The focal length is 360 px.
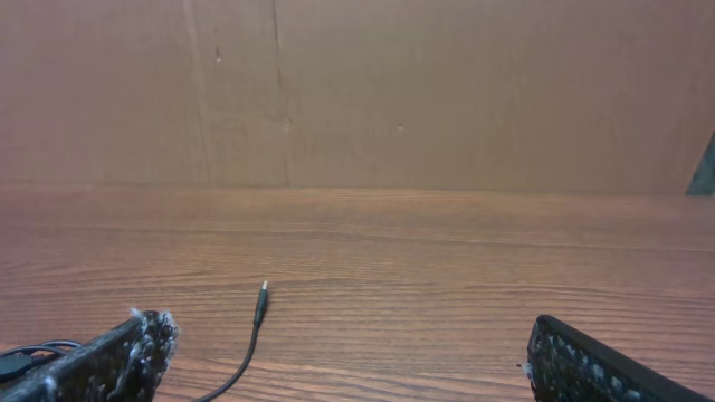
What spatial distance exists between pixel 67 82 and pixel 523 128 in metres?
0.77

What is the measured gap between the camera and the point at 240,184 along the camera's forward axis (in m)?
0.67

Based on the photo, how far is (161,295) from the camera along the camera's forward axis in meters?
0.39

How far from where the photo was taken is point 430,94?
568mm

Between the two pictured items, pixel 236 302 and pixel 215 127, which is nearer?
pixel 236 302

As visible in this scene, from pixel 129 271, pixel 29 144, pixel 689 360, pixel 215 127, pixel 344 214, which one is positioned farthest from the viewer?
pixel 29 144

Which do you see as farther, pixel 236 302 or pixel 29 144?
pixel 29 144

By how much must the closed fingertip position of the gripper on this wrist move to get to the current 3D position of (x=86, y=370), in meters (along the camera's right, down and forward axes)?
(-0.049, -0.004, -0.029)

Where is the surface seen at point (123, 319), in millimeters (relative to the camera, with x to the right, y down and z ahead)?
(-232, 121, 361)

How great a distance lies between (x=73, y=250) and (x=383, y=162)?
1.533 feet

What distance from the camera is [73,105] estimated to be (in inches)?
25.04

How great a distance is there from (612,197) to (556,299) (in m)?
0.33

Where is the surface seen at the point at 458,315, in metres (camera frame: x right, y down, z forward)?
(0.104, 0.115, 0.359)

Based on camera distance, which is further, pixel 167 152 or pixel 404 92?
pixel 167 152

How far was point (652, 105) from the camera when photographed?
544 millimetres

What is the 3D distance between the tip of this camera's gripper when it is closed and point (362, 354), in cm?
24.4

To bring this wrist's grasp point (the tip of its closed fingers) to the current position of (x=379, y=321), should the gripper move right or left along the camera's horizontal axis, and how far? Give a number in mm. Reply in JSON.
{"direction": "right", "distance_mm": 25}

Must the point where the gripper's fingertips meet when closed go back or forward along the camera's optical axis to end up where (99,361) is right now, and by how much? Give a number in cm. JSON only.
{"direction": "back", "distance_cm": 2.7}

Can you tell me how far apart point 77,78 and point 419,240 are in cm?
63.2

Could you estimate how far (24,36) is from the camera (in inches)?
23.36

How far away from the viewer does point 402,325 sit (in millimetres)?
348

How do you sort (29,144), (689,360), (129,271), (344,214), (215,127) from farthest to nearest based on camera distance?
(29,144) → (215,127) → (344,214) → (129,271) → (689,360)

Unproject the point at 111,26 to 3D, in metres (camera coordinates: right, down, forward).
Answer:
(-0.388, -0.276, 0.573)

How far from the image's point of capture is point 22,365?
0.30 m

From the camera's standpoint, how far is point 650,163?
58.1 cm

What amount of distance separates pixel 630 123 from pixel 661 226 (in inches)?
6.45

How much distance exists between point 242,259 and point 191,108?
1.034 feet
